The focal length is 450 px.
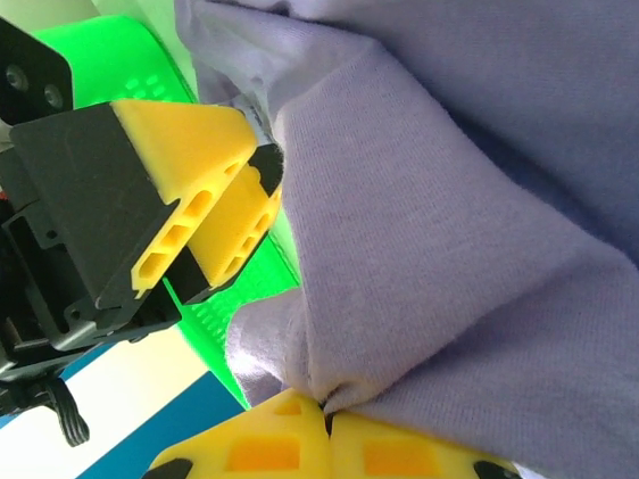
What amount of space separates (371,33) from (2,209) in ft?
0.435

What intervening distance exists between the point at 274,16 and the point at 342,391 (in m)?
0.103

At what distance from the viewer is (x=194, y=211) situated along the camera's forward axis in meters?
0.141

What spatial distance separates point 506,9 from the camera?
85 millimetres

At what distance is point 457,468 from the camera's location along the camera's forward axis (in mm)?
60

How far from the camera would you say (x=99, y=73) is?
0.259 metres

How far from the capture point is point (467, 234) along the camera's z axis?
74 millimetres

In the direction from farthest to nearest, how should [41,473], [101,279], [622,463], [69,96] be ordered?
[41,473], [69,96], [101,279], [622,463]

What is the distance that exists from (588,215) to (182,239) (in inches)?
4.41

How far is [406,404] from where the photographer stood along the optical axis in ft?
0.228

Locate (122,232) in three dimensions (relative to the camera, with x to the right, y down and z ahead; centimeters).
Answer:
(-5.5, -0.2, 12.5)

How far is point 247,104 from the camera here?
179mm

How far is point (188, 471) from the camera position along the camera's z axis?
60 millimetres

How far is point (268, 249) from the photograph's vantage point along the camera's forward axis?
35.7cm

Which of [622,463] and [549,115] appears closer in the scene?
[622,463]

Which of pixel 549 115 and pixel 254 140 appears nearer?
pixel 549 115

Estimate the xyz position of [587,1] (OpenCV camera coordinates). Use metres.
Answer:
(0.044, -0.039, 0.073)

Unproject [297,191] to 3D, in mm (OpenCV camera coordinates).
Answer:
(-4, -10, 90)

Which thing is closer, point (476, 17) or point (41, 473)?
point (476, 17)

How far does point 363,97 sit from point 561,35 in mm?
39

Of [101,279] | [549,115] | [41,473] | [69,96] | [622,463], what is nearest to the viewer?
[622,463]

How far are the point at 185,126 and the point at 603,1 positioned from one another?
10.7cm

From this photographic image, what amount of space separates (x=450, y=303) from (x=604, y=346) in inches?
0.93
